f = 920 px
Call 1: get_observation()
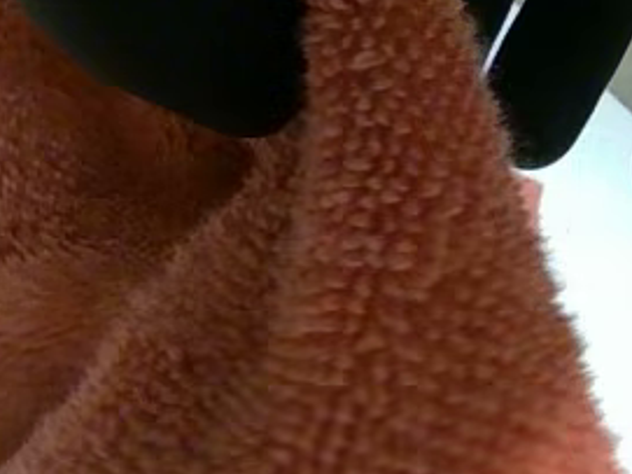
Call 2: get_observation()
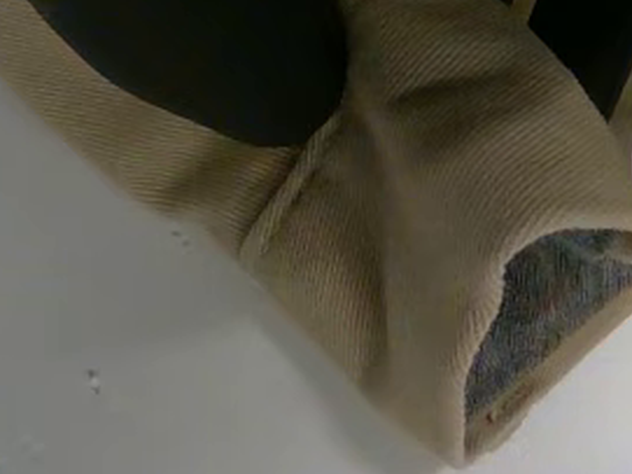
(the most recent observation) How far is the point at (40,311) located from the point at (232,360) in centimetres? 2.5cm
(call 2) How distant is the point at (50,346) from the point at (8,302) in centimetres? 0.7cm
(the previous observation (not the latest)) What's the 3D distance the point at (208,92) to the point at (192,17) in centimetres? 0.9cm
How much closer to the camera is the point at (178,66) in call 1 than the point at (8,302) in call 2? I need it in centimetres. 3.1cm
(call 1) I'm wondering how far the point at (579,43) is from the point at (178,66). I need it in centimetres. 7.5cm
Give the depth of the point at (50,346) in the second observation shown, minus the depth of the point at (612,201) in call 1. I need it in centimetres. -42.1cm
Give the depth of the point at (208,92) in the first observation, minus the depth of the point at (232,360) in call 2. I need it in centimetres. -3.6cm
